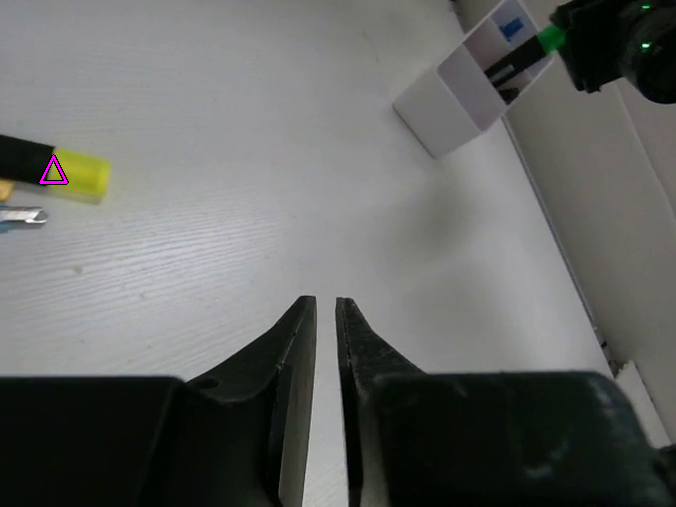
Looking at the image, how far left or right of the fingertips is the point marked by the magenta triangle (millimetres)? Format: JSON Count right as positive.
{"right_mm": -170}
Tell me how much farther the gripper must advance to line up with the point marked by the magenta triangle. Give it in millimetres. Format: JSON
{"estimate_mm": 120}
